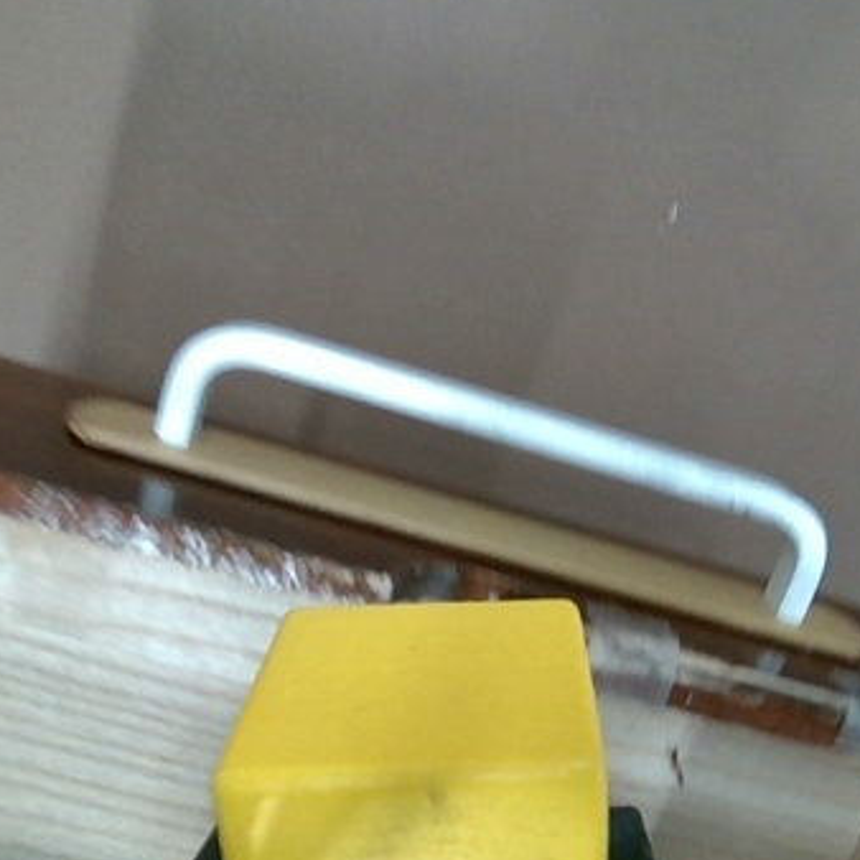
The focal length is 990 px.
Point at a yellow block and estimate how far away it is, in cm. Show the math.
Position in the image: (413, 835)
Opposite edges: (223, 837), (610, 831)
Size in pixels = √((610 − 223)² + (837 − 831)²) = 387 px
Actual size ≈ 4.8 cm
Depth = focal length × actual size ÷ size in pixels = 990 × 4.8 ÷ 387 = 12.3 cm
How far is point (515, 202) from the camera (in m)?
0.351
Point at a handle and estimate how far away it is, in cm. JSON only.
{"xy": [489, 428], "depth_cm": 23.2}
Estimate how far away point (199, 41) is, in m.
0.329
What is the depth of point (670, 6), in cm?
33.0
